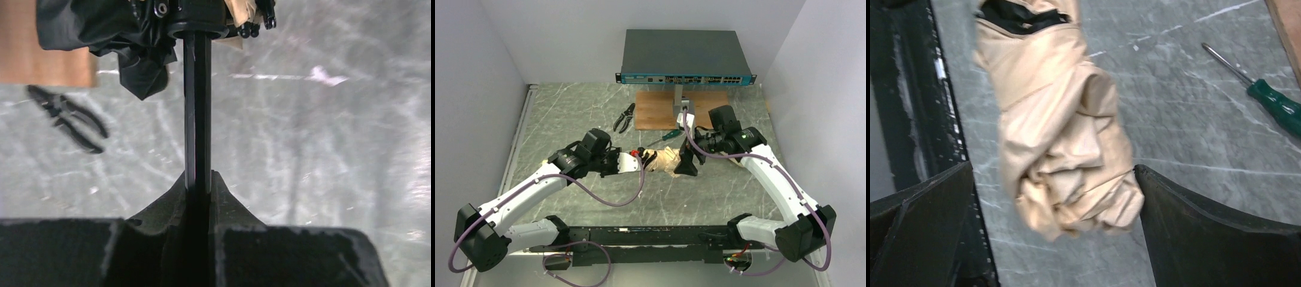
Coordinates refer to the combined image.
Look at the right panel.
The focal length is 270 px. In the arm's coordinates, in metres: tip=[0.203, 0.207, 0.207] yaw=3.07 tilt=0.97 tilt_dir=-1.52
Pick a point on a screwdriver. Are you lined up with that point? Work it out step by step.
Screwdriver: pixel (1284, 110)
Going straight down, the gripper lands at: (1052, 169)
Error right in the picture: about 0.218 m
Error up in the picture: about 0.059 m
Picture right, in the arm's axes = (cos(yaw), sin(yaw)) = (cos(3.07), sin(3.07)) = (-0.997, 0.072)
Picture up, in the arm's axes = (-sin(yaw), cos(yaw)) = (-0.072, -0.997)
Move = error right * picture right + error up * picture up = 0.218 * (-0.997, 0.072) + 0.059 * (-0.072, -0.997) = (-0.222, -0.043) m
Goal = tip + move = (0.203, 0.207) + (-0.222, -0.043) = (-0.019, 0.164) m
Length of the move = sqrt((-0.222)^2 + (-0.043)^2) = 0.226 m
Lined up (within 0.02 m)? 0.226 >= 0.02, so no
